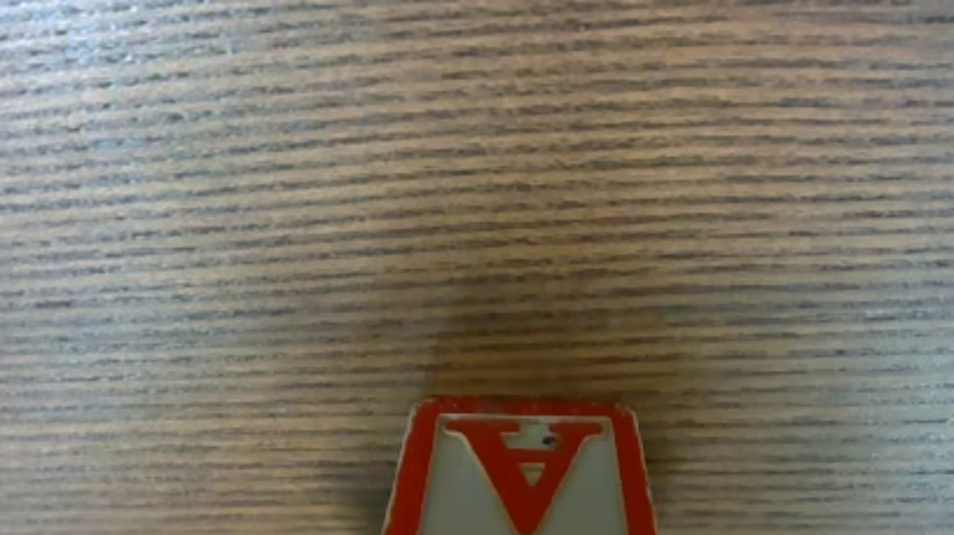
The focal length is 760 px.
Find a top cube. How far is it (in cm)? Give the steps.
Location: (520, 494)
Endpoints: (397, 487), (649, 492)
Size in the image = sqrt((649 - 397)^2 + (492 - 487)^2) = 252 px
Real size ≈ 2.9 cm
Depth = focal length * real size / size in the image = 760 * 2.9 / 252 = 8.7 cm
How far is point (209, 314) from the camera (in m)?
0.10
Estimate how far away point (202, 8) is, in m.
0.08
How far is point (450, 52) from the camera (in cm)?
8.3
